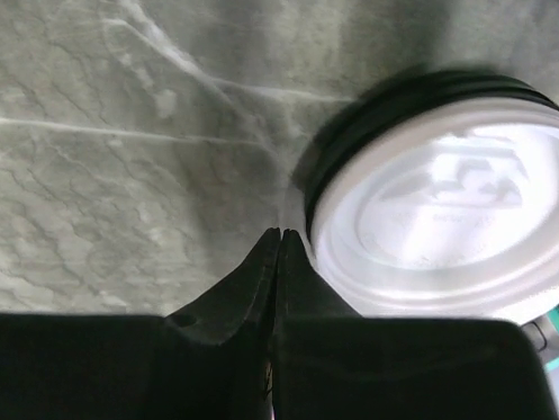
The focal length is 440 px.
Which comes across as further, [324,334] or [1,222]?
[1,222]

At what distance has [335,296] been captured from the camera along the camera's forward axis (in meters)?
0.090

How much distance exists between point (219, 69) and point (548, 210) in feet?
0.430

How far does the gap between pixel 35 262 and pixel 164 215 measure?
0.047m

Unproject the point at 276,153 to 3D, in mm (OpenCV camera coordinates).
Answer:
(-1, -18, 141)

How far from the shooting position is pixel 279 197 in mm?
160

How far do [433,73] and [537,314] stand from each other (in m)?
0.296

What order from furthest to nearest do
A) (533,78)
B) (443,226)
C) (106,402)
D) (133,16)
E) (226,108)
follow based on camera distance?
(443,226)
(533,78)
(226,108)
(133,16)
(106,402)

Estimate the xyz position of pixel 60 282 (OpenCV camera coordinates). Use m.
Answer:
(-0.081, 0.026, 0.167)

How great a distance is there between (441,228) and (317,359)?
15.1 centimetres

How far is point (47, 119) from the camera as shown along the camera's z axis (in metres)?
0.109

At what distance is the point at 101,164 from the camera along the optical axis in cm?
12.6

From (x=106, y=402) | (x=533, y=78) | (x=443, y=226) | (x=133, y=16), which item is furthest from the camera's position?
(x=443, y=226)

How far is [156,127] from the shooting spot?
0.120 m

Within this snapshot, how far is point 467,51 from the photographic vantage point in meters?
0.126

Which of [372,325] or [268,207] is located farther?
[268,207]

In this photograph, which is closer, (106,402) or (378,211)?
(106,402)

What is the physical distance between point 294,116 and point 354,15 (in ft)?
0.112

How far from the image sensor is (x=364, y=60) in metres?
0.119

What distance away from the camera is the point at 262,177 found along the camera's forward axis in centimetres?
14.9

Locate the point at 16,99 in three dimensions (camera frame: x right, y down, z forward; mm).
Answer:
(-61, -26, 102)

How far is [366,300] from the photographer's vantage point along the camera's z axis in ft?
0.596

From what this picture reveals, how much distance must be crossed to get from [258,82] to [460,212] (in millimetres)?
95
